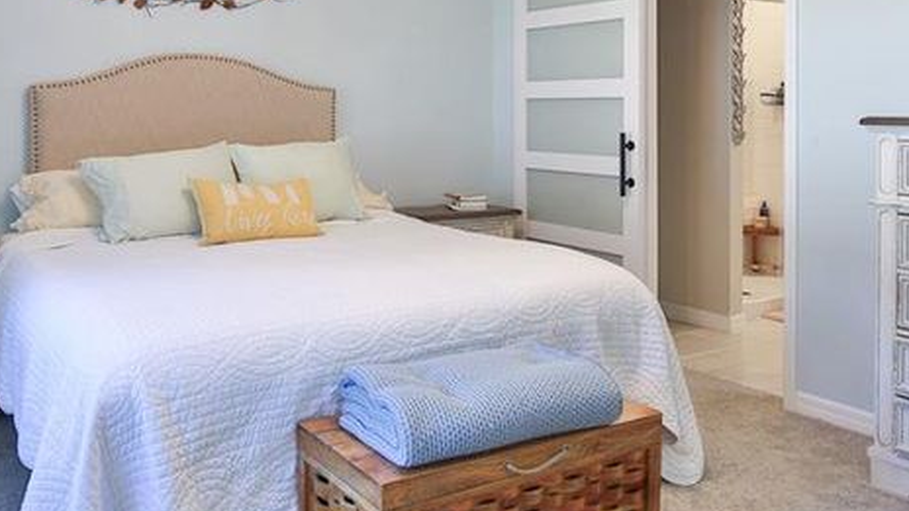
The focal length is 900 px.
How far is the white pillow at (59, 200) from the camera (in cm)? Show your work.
Edges: (10, 199), (95, 199)
Real size ≈ 33.5 cm
Size in the image = 95 - 10 = 85 px
Depth = focal length · real size / size in the image = 900 · 33.5 / 85 = 354.7 cm
